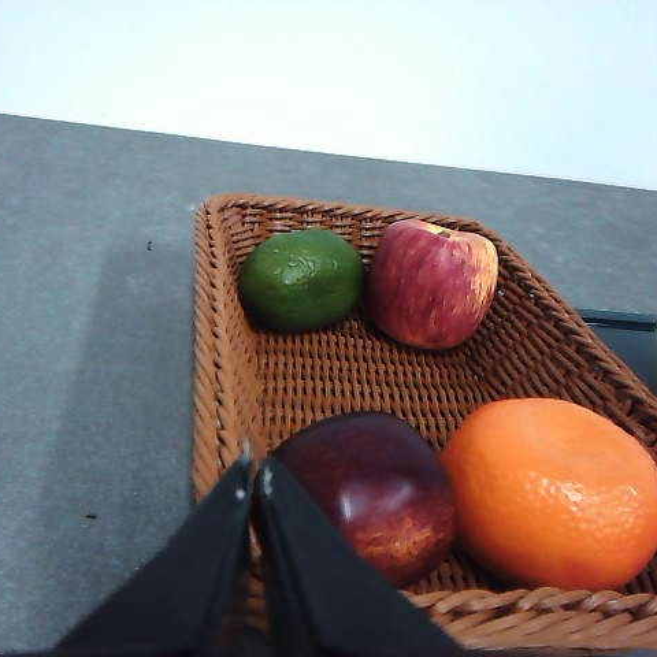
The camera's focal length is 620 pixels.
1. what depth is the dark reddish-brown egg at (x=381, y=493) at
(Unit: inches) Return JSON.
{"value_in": 7.7}
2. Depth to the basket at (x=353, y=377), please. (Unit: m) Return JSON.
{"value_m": 0.341}
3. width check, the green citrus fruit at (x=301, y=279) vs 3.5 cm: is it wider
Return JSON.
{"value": true}
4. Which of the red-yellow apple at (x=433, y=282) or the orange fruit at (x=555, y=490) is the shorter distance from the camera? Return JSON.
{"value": "orange fruit"}
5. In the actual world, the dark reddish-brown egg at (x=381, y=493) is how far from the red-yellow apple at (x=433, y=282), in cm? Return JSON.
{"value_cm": 16.6}
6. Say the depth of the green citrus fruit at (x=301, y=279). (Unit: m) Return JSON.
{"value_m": 0.335}
